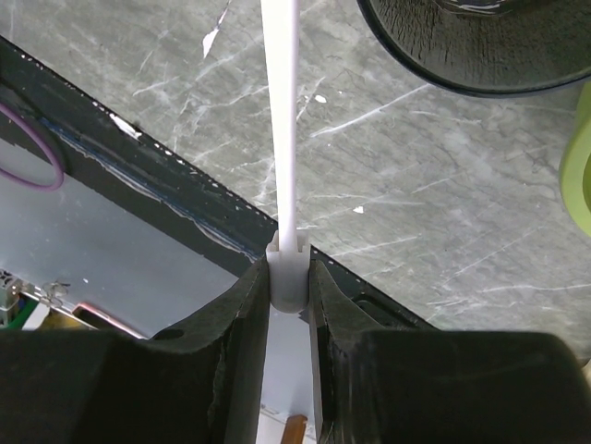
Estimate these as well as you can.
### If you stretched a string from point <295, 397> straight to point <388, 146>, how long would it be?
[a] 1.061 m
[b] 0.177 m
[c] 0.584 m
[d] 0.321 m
c

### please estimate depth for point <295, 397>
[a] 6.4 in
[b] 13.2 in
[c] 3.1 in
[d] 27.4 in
d

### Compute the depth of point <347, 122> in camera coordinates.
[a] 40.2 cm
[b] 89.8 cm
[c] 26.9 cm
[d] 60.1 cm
c

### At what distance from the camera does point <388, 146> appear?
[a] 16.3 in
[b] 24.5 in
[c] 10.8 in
c

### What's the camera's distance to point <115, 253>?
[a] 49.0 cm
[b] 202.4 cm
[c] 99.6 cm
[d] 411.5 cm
a

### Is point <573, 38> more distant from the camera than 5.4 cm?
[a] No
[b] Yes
b

